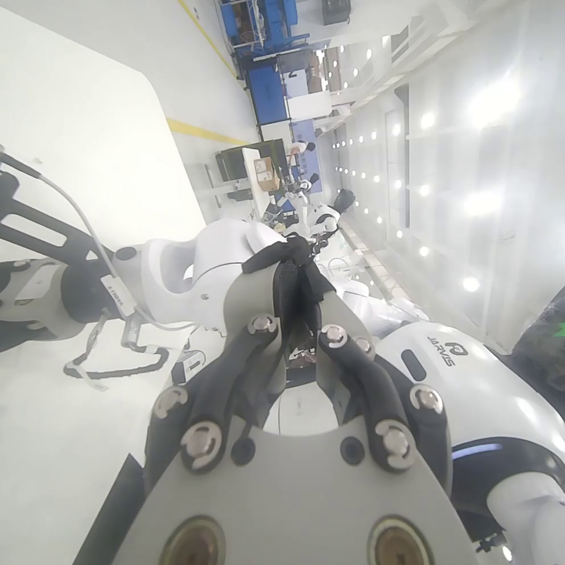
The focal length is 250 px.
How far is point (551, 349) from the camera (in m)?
0.438
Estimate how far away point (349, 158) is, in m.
6.777
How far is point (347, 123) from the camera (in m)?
6.517
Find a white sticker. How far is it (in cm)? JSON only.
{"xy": [122, 297], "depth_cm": 19.7}
